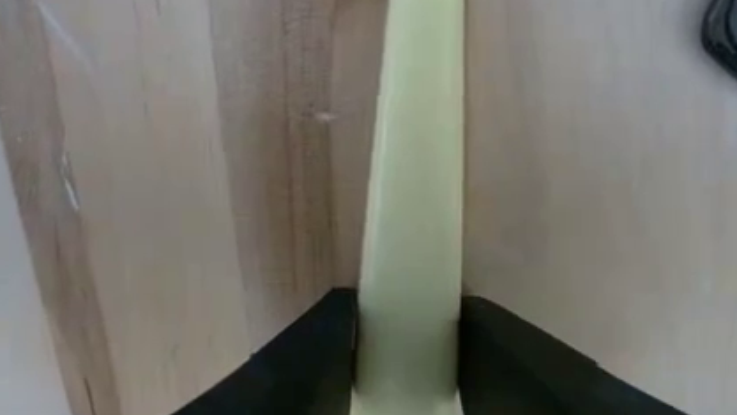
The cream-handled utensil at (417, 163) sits 0.10 meters from the camera.
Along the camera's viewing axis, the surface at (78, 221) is 0.11 meters out.
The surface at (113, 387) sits 0.12 meters from the camera.
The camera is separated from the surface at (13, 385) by 0.12 meters.
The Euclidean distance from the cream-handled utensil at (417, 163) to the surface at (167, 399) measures 0.08 meters.
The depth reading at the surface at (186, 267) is 0.11 meters.
